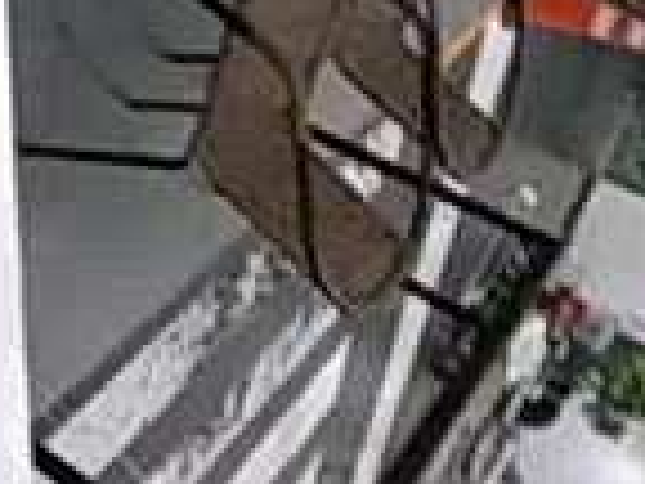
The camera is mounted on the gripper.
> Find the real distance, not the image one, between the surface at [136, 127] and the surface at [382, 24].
That's roughly 0.62 metres.
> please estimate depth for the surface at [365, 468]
I'd say 7.14 metres.
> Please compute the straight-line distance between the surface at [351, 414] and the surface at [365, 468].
The distance is about 1.28 metres.
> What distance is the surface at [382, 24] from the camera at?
It's about 2.15 metres away.
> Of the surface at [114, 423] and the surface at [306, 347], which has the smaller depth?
The surface at [114, 423] sits closer.
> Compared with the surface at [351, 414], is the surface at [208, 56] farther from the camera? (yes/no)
No.
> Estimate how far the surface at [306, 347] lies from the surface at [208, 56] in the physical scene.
Just about 2.42 metres.
